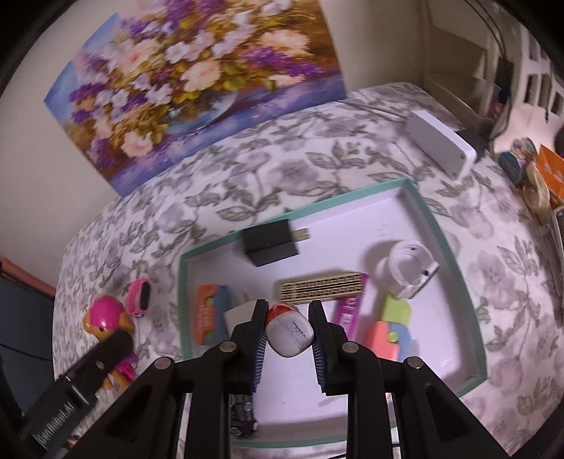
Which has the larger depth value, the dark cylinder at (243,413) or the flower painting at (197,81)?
My answer is the flower painting.
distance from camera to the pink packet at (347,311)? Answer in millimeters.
The depth is 188 millimeters.
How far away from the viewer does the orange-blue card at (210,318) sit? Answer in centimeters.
Roughly 21.4 centimeters from the viewpoint.
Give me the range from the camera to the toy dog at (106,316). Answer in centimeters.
About 10.9 centimeters from the camera.
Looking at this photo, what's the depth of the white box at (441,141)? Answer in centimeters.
Approximately 20.5 centimeters.
